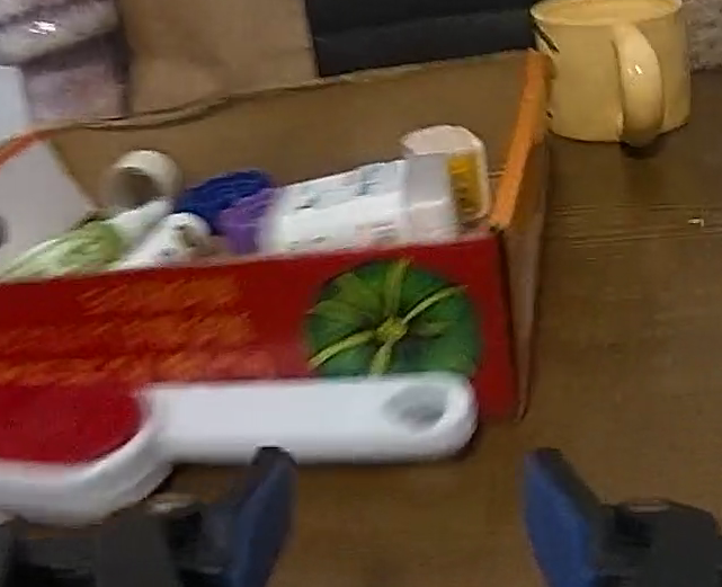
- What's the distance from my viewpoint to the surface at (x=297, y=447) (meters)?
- 0.266 meters.
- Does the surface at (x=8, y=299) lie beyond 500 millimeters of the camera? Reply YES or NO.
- NO.
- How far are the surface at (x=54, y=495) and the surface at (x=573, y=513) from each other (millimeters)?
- 207 millimeters.
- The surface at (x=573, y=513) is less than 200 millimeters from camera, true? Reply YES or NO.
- YES.
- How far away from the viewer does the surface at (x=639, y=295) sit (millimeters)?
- 327 millimeters.
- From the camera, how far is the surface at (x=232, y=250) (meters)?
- 0.438 meters.
